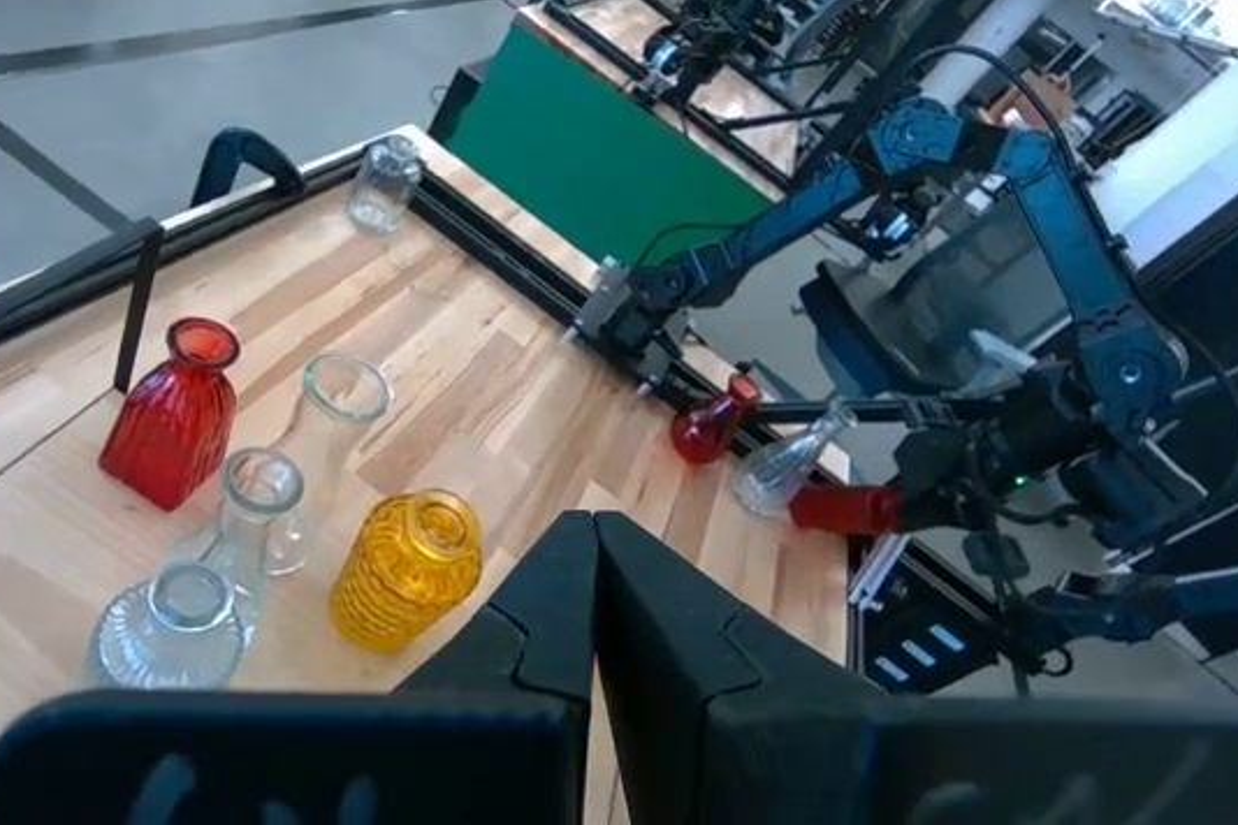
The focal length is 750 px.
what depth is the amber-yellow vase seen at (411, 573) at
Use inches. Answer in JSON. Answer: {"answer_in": 15.9}
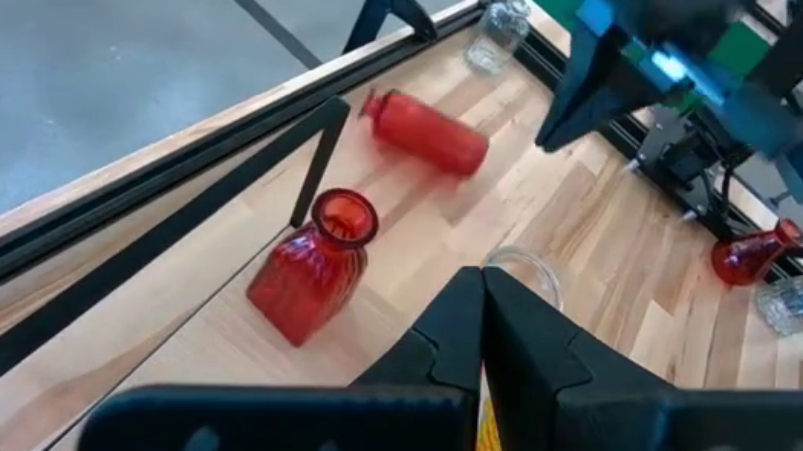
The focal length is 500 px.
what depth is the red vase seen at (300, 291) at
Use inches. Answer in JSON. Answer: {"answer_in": 11.7}
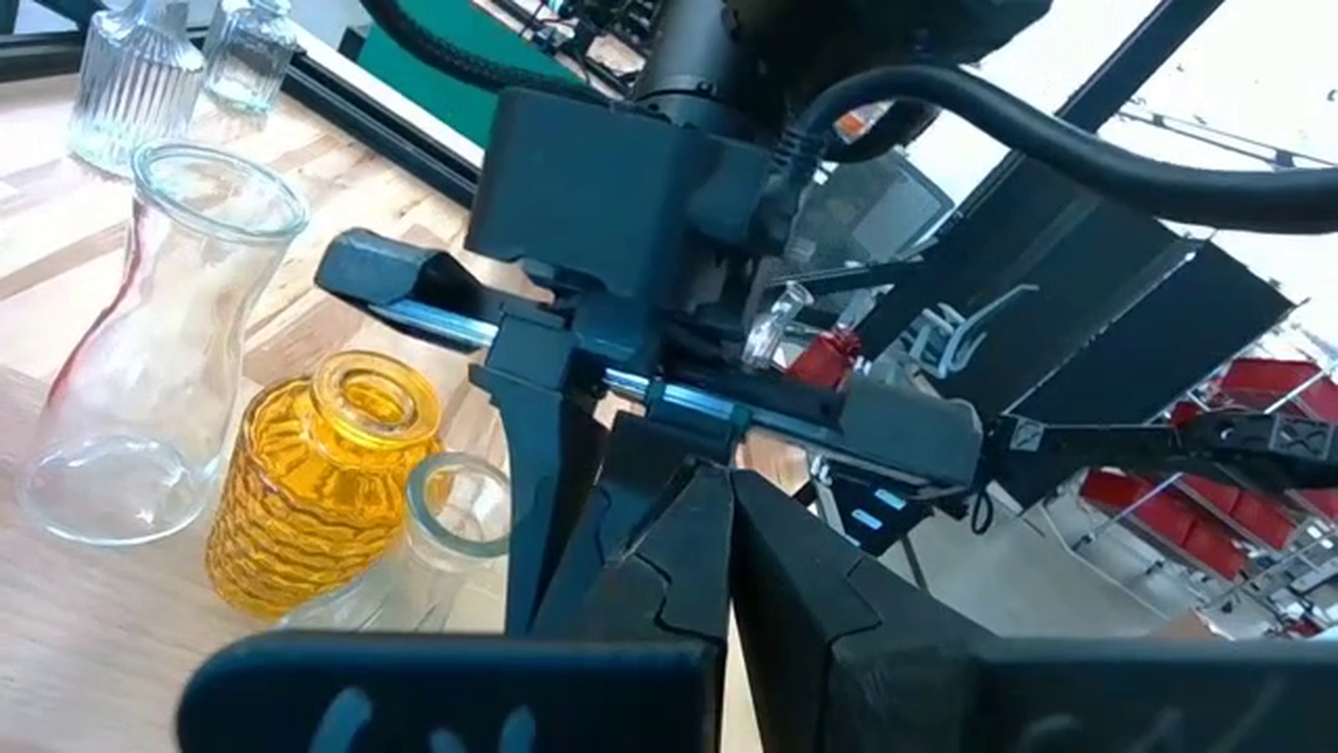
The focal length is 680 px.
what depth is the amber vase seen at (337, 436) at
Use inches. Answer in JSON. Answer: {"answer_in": 8.9}
